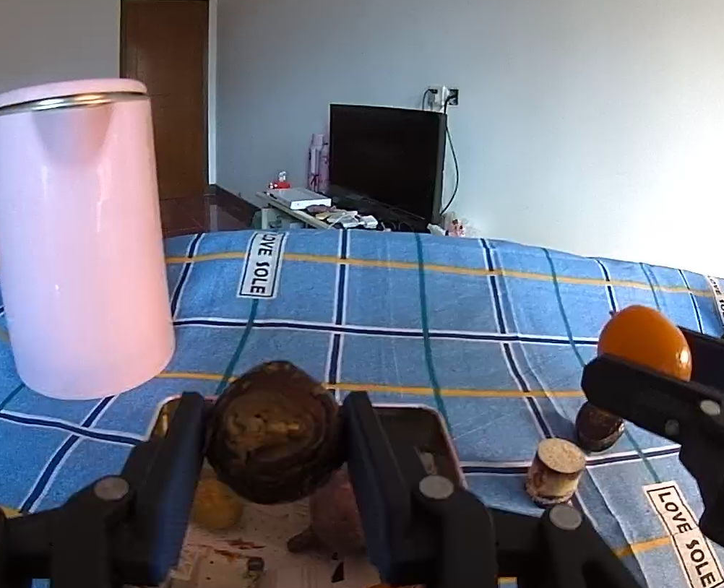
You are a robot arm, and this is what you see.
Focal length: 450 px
Between pixel <339, 461> and pixel <165, 131>, the object deeper in the scene is pixel <165, 131>.
Between pixel <450, 509> and pixel <209, 134>, the object deeper in the scene is pixel <209, 134>.
Between pixel <185, 123> and pixel <307, 212>, the object deeper in the scene is pixel <185, 123>.
Measured from the camera, pixel <181, 176> is 4.03 metres away.
The Euclidean distance from pixel <181, 176> to pixel <209, 134> measures 0.51 metres.
The straight-line distance between pixel <307, 212> and pixel <185, 123> is 2.61 metres.
